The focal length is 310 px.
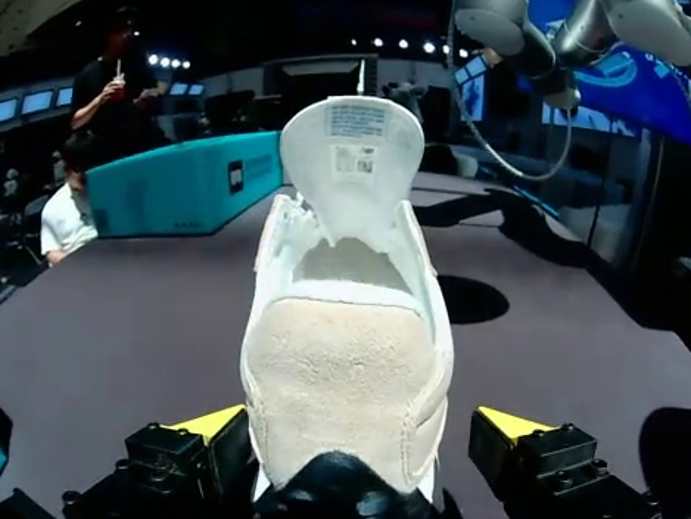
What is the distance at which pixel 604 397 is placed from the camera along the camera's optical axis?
0.518 ft

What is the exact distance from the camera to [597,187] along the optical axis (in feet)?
6.439

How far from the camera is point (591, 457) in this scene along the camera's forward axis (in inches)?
1.92

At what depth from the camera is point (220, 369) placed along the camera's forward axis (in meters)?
0.205

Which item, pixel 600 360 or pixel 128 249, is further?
pixel 128 249

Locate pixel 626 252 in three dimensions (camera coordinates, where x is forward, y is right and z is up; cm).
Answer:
(126.7, 162.6, 9.7)

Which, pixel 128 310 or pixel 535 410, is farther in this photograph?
pixel 128 310

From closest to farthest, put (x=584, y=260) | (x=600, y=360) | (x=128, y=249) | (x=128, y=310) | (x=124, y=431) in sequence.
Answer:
(x=124, y=431)
(x=600, y=360)
(x=128, y=310)
(x=584, y=260)
(x=128, y=249)

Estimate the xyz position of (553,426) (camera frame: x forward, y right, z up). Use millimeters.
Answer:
(146, 134, -105)

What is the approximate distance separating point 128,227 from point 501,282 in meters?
0.592

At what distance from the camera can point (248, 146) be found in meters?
0.547

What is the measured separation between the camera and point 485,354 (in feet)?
0.708

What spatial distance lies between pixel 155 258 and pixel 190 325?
7.67 inches

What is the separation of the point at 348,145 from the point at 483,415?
144mm

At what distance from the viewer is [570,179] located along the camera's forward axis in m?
2.276

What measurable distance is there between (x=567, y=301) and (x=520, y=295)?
6.2 centimetres

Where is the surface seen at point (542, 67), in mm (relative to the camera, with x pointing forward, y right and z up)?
(426, 365, 386)

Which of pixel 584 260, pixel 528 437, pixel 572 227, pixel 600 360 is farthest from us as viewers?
pixel 572 227

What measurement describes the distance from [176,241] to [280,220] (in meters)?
0.367

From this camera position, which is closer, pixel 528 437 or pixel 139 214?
pixel 528 437

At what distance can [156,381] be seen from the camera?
0.618 feet

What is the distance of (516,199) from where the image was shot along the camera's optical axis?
0.722 m

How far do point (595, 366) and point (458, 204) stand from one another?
484 mm
